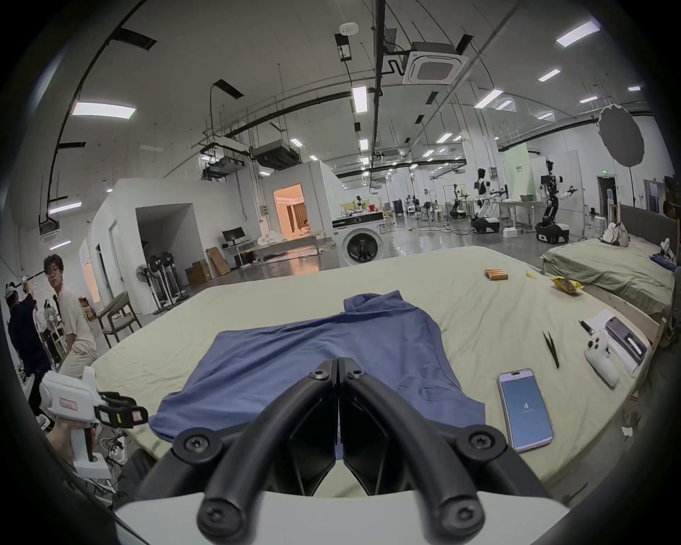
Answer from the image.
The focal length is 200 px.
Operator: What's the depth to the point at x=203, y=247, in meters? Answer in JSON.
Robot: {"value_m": 4.945}
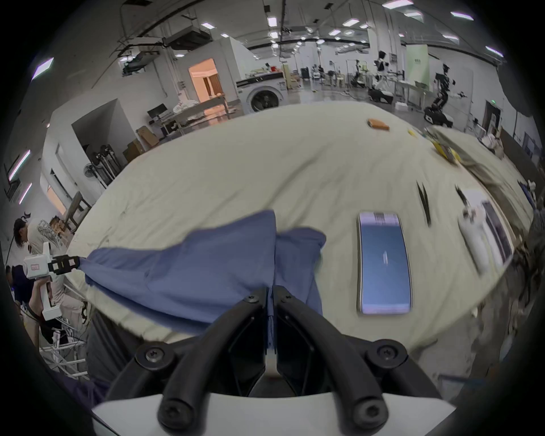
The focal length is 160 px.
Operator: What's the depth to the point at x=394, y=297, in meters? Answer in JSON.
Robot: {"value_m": 0.145}
